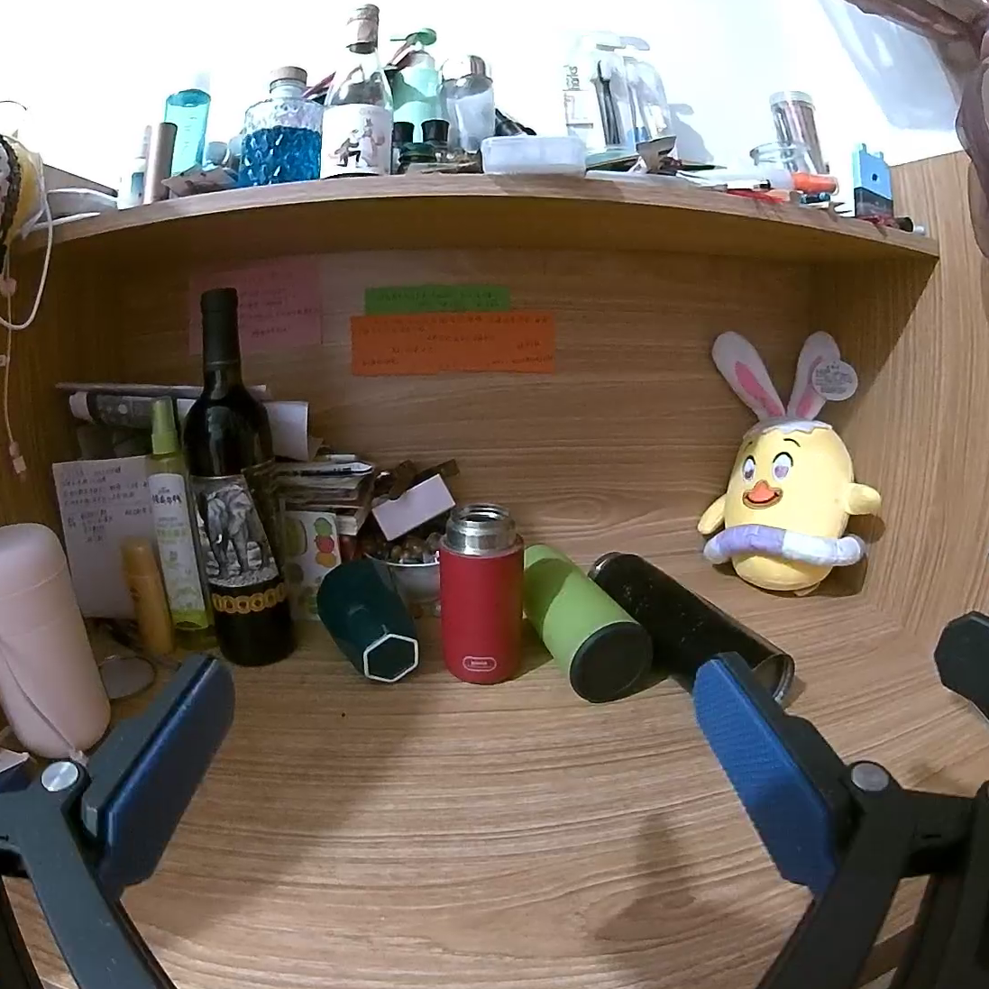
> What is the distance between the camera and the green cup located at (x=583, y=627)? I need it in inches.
About 14.5 in from the camera.
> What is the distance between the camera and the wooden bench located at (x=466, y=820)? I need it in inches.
About 10.7 in from the camera.
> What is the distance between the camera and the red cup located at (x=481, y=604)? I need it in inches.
About 15.0 in from the camera.
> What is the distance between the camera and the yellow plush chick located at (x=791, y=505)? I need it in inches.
About 18.2 in from the camera.
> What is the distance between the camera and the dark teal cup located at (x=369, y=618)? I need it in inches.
About 15.7 in from the camera.
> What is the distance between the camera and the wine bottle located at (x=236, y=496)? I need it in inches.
About 14.7 in from the camera.
